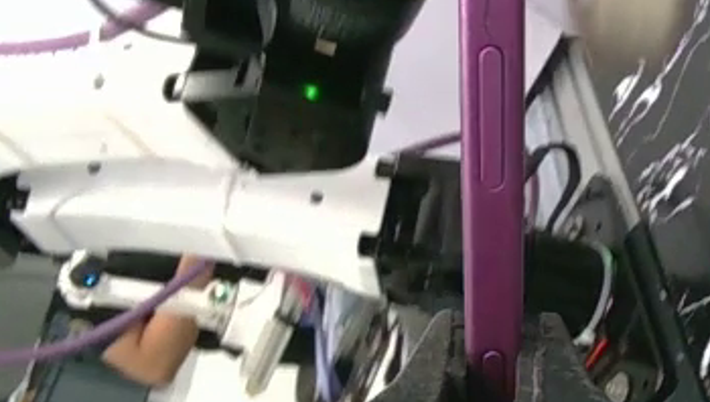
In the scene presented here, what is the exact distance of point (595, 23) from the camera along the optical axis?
111mm

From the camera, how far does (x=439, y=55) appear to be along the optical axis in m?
0.749

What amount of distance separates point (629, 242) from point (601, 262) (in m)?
0.027

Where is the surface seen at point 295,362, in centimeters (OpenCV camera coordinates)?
(-9.7, 28.1, 158.2)

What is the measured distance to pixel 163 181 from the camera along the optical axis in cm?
48.6

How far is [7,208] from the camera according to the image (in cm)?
49.9

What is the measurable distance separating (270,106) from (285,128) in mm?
14

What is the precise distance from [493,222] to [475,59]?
0.021 m

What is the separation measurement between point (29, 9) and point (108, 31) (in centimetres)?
40.2

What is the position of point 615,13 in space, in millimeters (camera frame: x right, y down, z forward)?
(33, -24, 108)

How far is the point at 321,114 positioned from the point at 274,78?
2.2 centimetres

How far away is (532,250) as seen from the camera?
1.602ft

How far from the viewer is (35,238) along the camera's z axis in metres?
0.513

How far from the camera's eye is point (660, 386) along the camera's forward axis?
1.397 ft

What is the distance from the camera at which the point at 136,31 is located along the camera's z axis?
1.274 ft

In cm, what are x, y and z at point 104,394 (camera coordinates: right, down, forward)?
(-70.1, 56.2, 273.1)

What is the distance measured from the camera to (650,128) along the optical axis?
1.750 ft
